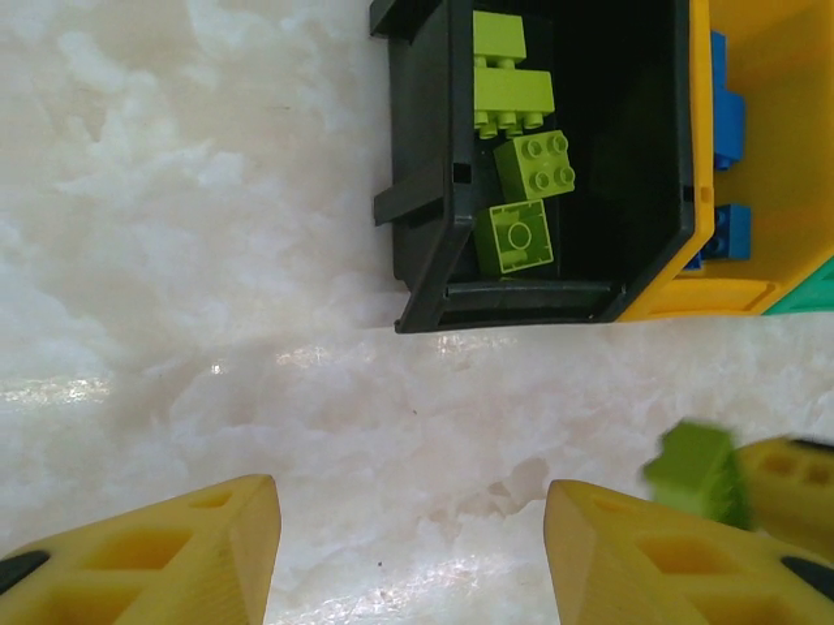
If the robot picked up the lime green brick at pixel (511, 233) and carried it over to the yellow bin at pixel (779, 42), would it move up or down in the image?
up

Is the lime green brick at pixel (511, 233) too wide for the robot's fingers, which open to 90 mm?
nope

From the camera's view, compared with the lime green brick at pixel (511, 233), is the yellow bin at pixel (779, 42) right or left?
right

